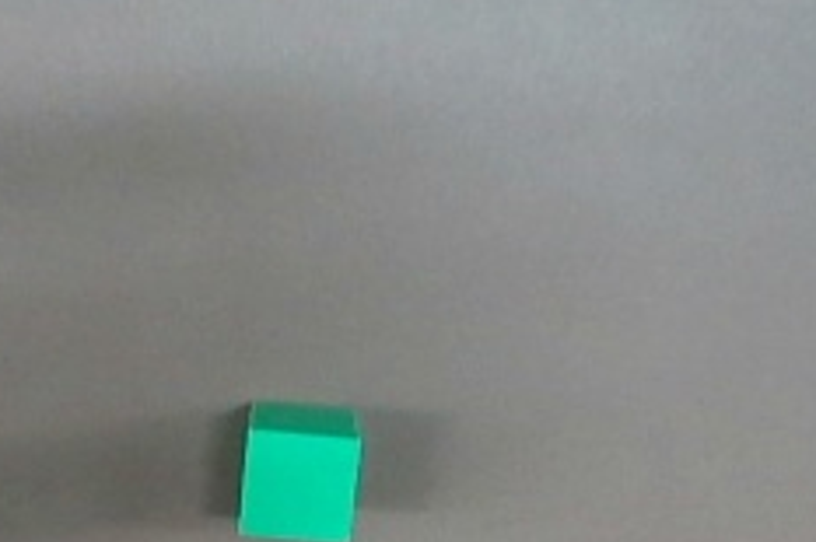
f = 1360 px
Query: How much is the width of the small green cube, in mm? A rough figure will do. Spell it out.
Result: thirty-seven millimetres
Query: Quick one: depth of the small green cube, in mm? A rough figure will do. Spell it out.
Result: four hundred thirty millimetres
